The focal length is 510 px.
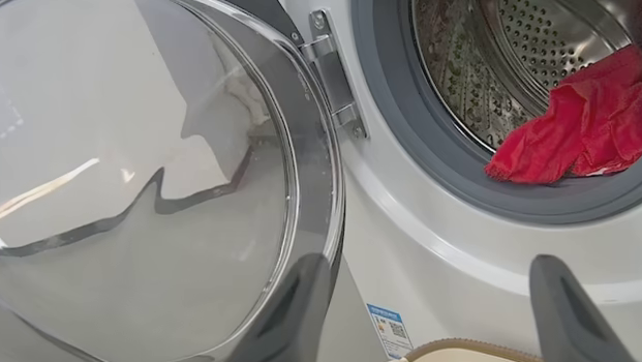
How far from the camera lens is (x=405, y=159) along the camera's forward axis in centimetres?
52.2

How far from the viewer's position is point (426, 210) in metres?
0.54

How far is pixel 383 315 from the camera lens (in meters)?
0.68

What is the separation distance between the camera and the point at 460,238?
521 mm

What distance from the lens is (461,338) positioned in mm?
560

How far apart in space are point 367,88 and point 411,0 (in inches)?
3.77

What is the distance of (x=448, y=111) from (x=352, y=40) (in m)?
0.13

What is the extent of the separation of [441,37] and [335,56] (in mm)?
206

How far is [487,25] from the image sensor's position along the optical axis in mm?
684

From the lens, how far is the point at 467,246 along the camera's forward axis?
52.0 centimetres

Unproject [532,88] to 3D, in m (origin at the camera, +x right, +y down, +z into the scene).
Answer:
(0.293, -0.130, 0.661)

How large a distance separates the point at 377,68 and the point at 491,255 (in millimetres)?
224

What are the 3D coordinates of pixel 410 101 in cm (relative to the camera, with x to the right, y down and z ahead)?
(9.2, -8.2, 50.7)

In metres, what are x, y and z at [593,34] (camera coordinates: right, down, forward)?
(0.346, -0.189, 0.591)

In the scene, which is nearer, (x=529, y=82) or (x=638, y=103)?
(x=638, y=103)

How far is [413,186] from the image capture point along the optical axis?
53.2cm

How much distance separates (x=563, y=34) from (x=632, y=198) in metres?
0.34

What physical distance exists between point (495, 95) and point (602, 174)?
268mm

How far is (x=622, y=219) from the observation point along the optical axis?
14.80 inches
